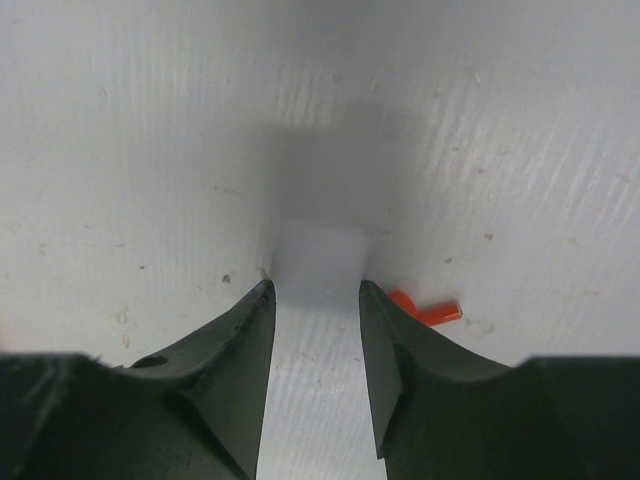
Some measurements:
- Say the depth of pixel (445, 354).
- Seen from the camera, pixel (445, 354) lies at a depth of 8.0 centimetres.
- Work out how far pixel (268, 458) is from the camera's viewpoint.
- Pixel (268, 458) is at a depth of 19.4 centimetres.
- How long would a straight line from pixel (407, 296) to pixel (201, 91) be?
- The 3D distance between pixel (407, 296) and pixel (201, 91) comes to 10.5 centimetres.
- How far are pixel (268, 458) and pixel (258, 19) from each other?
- Pixel (268, 458) and pixel (258, 19) are 19.2 centimetres apart.
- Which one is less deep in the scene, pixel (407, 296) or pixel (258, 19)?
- Comparing pixel (407, 296) with pixel (258, 19), the nearer to the camera is pixel (258, 19).
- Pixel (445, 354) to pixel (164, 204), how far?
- From pixel (445, 354) to pixel (164, 204) it is 11.5 centimetres.
